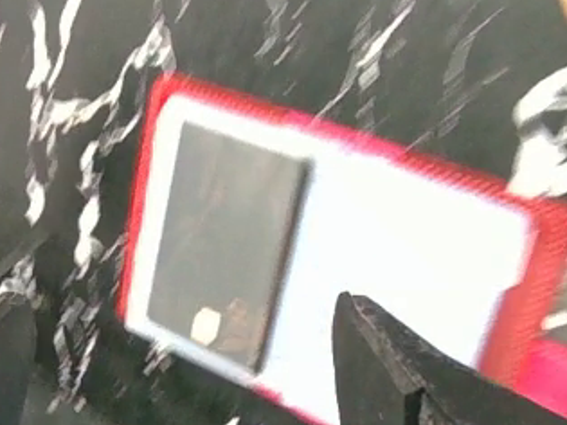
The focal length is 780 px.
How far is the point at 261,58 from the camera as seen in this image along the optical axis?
0.277m

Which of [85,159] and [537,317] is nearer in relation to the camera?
[537,317]

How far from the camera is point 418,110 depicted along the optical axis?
25.2cm

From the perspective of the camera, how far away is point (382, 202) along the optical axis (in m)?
0.252

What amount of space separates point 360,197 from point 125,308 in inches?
5.05

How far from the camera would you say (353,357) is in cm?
12.7

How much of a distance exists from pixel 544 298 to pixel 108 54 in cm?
18.7

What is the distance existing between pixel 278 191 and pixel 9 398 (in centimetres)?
15.4

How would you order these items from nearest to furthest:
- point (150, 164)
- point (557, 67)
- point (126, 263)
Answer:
point (557, 67) → point (150, 164) → point (126, 263)

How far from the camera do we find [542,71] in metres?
0.232

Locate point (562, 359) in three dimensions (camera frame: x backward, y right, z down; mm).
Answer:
(-241, 83, 44)

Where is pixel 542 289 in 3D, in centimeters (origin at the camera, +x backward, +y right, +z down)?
(-23.9, 7.7, 2.3)

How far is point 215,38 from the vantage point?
285 mm

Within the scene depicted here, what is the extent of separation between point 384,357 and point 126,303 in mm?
221

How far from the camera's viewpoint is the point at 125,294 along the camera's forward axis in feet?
1.081

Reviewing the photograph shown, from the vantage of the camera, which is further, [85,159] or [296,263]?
[85,159]

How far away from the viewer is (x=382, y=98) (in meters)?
0.257

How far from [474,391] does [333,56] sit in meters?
0.184

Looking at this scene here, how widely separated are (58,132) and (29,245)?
0.100 metres

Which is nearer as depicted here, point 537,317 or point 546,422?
point 546,422

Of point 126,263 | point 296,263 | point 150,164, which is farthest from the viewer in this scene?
point 126,263

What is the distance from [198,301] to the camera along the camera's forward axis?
293 mm

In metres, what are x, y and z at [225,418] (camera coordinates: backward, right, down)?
(-0.313, -0.024, 0.083)
